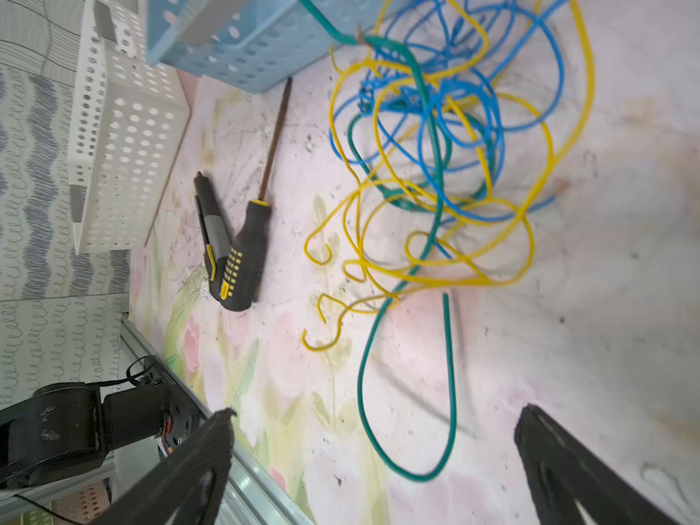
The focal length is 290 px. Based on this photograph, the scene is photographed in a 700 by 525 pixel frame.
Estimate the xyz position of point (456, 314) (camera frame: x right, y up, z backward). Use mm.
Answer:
(56, -25, -148)

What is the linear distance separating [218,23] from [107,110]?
26.5cm

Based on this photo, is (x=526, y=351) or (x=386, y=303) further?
(x=386, y=303)

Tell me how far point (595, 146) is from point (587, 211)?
0.02 meters

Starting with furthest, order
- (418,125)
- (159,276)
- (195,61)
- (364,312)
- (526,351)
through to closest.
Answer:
(159,276)
(195,61)
(364,312)
(418,125)
(526,351)

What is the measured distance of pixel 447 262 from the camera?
0.486 feet

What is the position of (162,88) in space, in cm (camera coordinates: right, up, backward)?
(-22.6, 19.8, -37.4)

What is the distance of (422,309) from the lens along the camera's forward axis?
6.38 inches

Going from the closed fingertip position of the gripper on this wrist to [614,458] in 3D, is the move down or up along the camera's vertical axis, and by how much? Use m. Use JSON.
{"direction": "down", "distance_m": 0.021}

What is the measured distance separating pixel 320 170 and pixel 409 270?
0.342 feet

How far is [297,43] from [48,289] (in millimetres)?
649

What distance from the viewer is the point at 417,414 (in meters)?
0.17

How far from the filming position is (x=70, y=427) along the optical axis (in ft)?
1.11

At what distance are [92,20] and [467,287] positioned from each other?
0.60 m

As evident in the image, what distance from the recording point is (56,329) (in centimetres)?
58.6

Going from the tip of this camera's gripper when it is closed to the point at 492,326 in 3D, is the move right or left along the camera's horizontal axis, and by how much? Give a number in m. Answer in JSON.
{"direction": "right", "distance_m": 0.060}

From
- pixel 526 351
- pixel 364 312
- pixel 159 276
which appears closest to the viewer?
pixel 526 351

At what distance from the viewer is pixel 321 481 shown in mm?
221

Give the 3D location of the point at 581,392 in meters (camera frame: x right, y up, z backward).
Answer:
(0.094, -0.049, -0.112)

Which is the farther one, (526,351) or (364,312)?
(364,312)

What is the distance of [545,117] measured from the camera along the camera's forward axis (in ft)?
0.39

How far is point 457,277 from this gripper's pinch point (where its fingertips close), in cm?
8.2

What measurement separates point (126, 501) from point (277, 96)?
0.26m

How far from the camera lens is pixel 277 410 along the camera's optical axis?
0.852ft

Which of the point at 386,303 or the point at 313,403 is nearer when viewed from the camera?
the point at 386,303

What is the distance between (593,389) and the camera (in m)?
0.11

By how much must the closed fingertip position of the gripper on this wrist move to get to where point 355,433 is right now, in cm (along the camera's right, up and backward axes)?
(-0.4, -5.7, -10.2)
